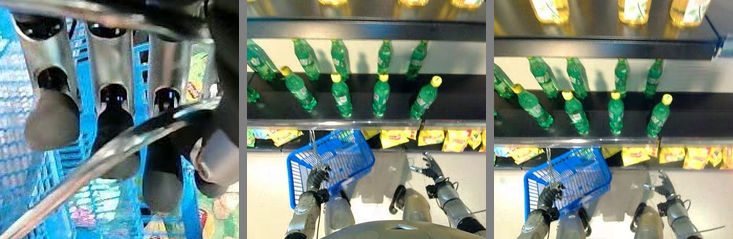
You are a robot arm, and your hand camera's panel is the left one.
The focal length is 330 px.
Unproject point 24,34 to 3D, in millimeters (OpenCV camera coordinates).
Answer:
(-31, -27, 113)

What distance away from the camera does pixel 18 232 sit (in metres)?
0.136

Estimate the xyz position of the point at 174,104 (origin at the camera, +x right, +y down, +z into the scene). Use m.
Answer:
(0.023, -0.006, 0.142)

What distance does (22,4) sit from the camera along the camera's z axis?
0.086 meters

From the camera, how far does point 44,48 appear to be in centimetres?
11.7

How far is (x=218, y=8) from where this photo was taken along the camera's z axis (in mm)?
64

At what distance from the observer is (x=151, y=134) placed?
0.105m

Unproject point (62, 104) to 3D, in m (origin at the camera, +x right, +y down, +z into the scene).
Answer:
(-0.021, -0.005, 0.124)

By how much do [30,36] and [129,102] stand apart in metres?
0.049

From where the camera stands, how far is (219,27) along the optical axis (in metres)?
0.066

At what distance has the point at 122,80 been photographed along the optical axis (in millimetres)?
137

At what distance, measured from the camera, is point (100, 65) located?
13.4 centimetres

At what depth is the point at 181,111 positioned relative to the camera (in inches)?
4.39
